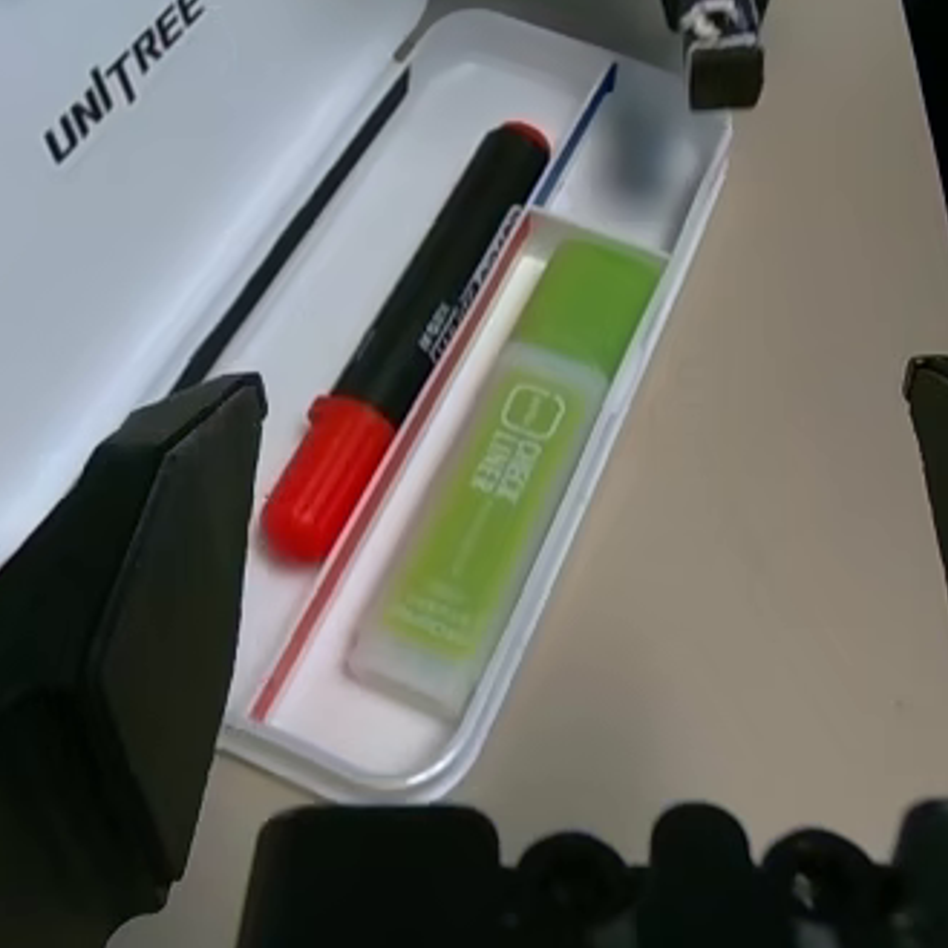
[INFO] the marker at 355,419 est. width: 17 mm
